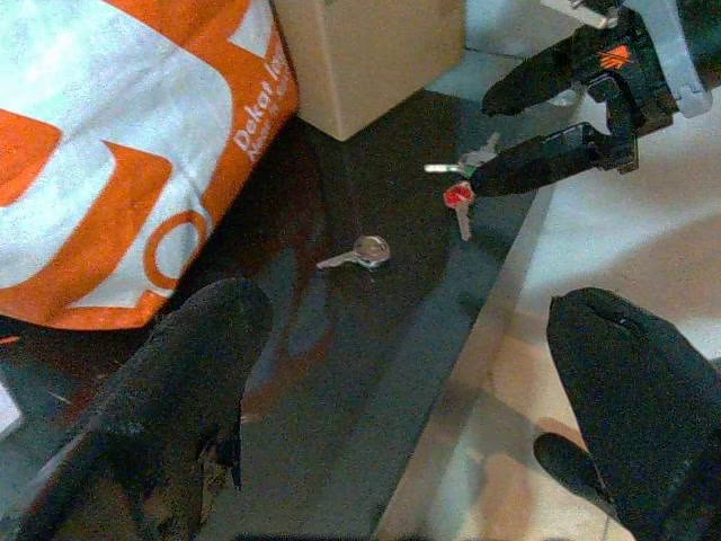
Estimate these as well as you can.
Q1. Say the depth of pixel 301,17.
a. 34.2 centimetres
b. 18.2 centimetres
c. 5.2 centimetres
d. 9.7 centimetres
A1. a.

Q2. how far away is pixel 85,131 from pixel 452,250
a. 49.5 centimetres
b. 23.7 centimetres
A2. b.

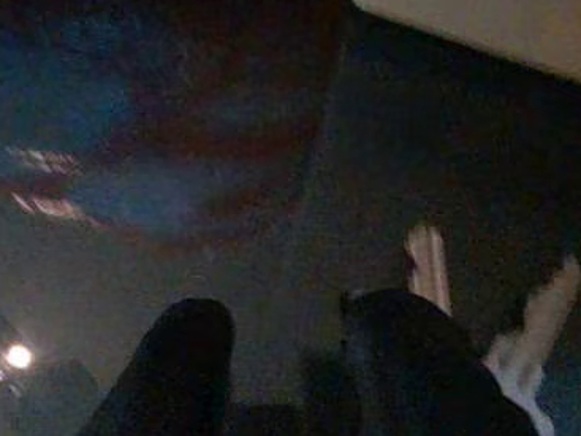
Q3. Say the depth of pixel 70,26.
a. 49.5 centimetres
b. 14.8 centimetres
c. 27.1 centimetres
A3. b.

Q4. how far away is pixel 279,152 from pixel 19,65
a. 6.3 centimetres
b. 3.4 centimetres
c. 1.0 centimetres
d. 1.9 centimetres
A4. a.

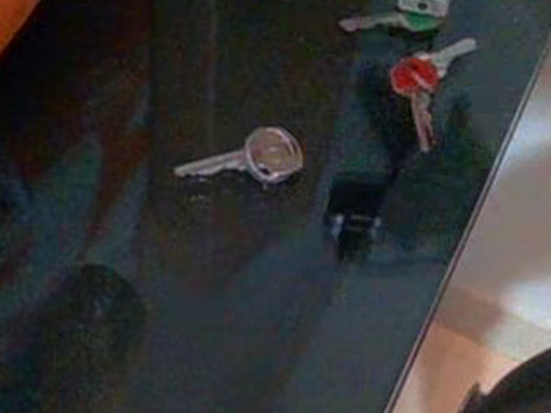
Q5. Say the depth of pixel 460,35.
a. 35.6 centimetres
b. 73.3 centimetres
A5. a.

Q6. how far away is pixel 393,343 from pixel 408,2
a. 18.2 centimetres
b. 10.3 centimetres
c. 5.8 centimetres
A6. a.

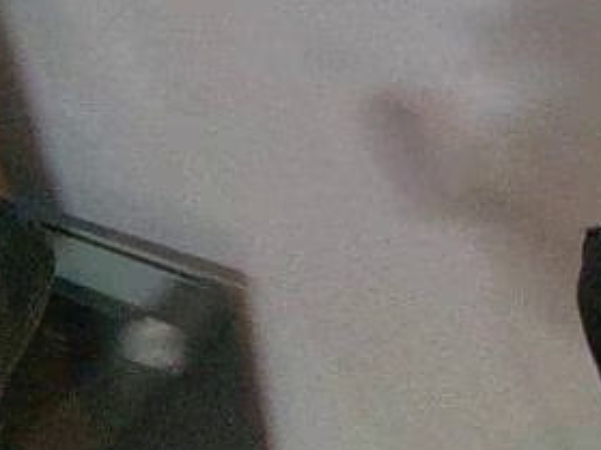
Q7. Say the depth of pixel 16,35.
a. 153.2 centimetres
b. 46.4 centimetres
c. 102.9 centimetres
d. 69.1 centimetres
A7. b.

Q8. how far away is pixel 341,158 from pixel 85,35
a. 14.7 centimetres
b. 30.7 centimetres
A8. a.

